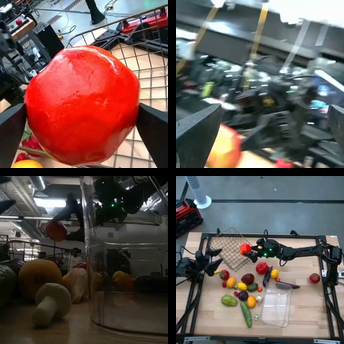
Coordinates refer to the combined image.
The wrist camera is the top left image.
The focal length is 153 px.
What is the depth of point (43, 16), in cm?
420.9
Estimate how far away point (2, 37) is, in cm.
24.9
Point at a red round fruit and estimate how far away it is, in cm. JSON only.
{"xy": [83, 102], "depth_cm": 8.5}
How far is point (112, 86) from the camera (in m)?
0.088
